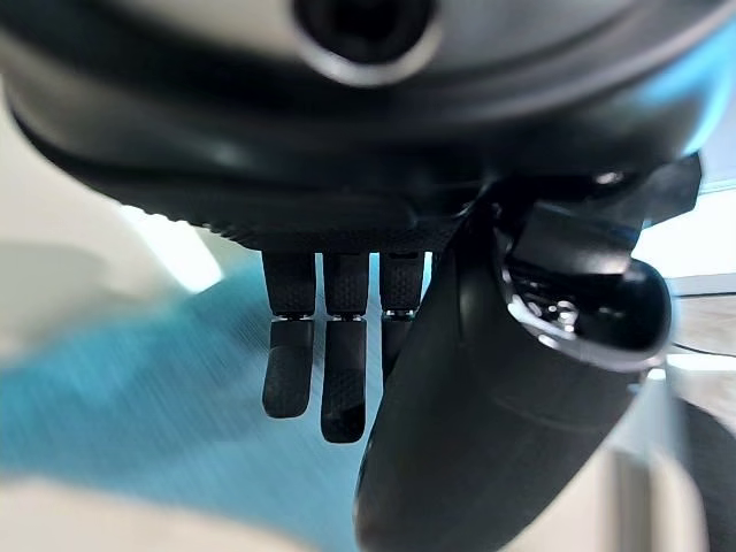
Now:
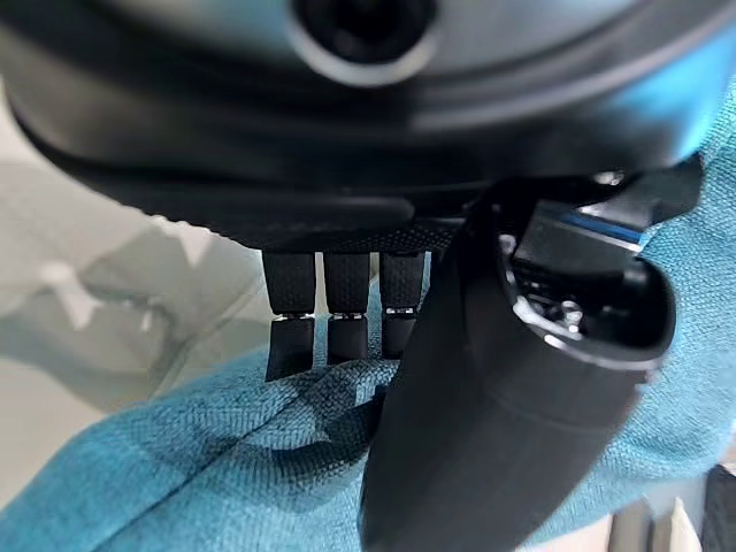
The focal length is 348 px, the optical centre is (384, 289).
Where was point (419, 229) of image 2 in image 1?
on the gripper
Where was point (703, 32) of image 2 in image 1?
on the gripper
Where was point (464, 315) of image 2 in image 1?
on the gripper
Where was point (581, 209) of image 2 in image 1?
moved
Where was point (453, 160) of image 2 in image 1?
on the gripper
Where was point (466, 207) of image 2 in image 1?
on the gripper
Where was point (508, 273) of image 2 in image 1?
on the gripper
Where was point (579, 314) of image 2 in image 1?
on the gripper
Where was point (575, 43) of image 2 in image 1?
on the gripper
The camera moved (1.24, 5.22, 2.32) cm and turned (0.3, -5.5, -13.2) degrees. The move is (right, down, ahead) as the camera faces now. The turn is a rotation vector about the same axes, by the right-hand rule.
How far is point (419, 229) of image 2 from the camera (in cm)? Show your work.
Same point in image 1: it moves with the camera, so can't triangulate
Depth ≈ 8.1 cm
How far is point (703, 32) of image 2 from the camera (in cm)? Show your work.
Same point in image 1: it moves with the camera, so can't triangulate
Depth ≈ 4.3 cm
